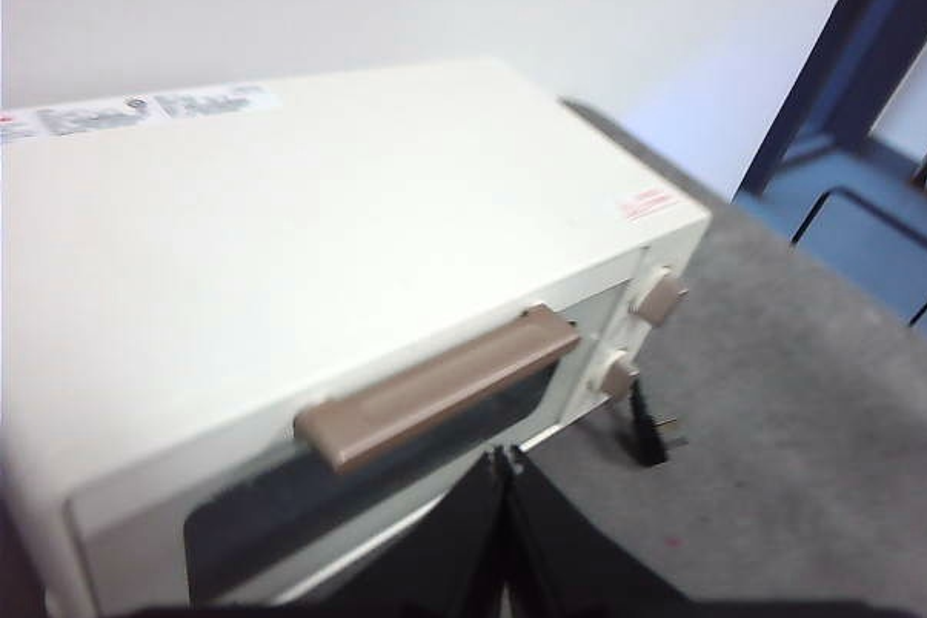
Where does the door handle sit laterally compared with the fingertips? (Unit: centimeters) No need to be exact.
Answer:
left: 3 centimeters
What depth would a depth sensor at the camera report for the door handle? (Unit: centimeters) No need to be exact.
Answer:
30 centimeters
